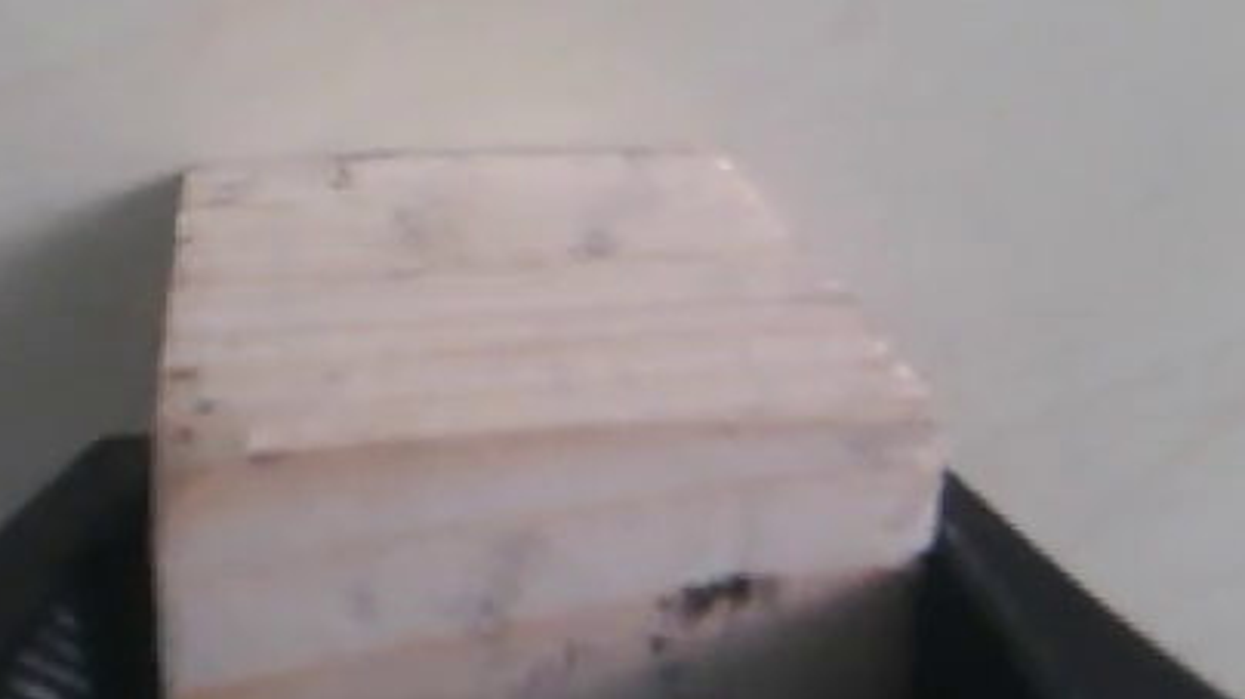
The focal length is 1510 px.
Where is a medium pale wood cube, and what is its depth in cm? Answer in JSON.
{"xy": [534, 500], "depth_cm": 9.3}
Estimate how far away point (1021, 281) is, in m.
0.15
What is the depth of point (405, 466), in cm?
9.1
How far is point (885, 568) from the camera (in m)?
0.10
